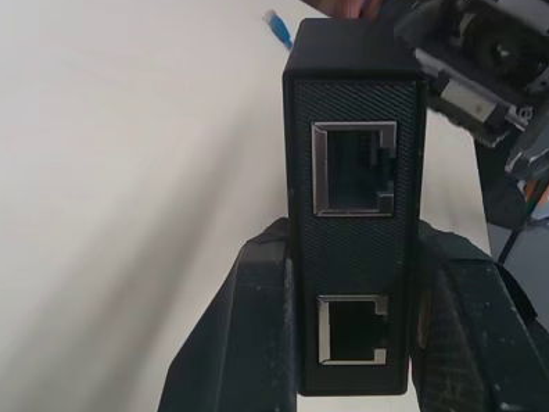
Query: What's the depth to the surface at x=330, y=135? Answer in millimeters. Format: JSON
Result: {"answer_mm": 79}
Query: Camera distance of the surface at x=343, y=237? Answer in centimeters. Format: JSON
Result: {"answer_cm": 8.2}
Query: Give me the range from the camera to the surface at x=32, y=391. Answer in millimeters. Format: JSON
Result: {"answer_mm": 193}
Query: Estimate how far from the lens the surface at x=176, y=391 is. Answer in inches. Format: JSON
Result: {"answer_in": 2.5}
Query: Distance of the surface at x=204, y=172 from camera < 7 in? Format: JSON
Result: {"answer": false}
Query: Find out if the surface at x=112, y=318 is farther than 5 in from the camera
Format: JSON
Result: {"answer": true}
